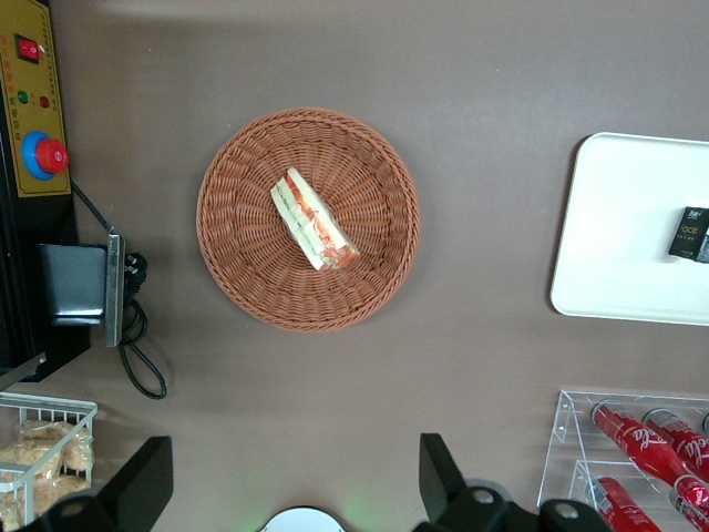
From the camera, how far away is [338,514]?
28.26 inches

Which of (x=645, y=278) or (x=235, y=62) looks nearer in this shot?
(x=235, y=62)

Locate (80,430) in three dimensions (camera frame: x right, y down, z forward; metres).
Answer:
(-0.418, 0.239, 0.644)

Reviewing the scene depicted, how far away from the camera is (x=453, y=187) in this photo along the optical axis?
61.1 centimetres

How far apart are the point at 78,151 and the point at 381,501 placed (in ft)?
2.323

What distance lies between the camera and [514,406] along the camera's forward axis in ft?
2.234

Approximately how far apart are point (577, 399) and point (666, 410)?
0.463ft

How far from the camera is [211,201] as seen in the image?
1.847 ft

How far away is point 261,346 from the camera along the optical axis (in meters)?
0.656

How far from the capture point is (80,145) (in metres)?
0.591

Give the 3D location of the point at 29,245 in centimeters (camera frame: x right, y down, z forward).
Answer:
(-38.9, -3.1, 50.5)

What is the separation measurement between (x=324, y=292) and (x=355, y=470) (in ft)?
1.023

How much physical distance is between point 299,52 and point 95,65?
27.4 cm

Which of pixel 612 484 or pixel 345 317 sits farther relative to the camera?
pixel 612 484

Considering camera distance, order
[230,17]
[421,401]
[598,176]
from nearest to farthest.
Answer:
1. [230,17]
2. [598,176]
3. [421,401]

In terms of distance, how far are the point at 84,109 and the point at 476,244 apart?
0.578 m

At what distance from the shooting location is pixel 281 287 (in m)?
0.615

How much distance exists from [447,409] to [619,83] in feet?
1.746

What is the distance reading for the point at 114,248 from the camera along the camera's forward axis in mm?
524

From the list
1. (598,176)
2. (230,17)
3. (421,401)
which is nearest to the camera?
(230,17)

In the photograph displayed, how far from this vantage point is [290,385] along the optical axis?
0.670 m

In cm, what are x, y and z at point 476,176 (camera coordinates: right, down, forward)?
(16.9, -13.5, 60.8)

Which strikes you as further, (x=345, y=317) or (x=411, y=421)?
(x=411, y=421)
